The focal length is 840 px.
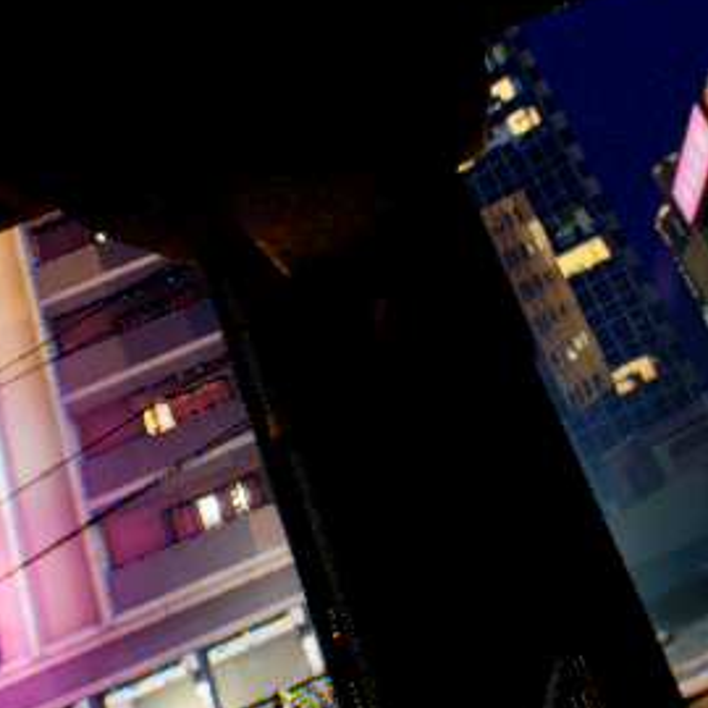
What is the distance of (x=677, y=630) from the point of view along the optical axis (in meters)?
21.9

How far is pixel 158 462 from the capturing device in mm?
24447

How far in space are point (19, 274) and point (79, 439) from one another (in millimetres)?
5659

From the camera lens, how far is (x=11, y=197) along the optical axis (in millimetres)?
12045

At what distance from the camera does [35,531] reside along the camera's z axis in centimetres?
2501

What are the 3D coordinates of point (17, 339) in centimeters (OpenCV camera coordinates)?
(-959, -53, 2678)

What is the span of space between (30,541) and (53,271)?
7.77 meters

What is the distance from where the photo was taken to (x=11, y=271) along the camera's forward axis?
90.1 ft

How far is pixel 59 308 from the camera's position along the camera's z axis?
2652cm

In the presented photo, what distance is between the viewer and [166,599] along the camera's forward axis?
2339 cm

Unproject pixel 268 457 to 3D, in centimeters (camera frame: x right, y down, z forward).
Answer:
(-93, 120, 1041)

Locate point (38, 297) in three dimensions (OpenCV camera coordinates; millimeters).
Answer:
(-8996, -1752, 26606)

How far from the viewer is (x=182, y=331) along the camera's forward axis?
25.3 m

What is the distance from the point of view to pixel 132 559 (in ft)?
78.7
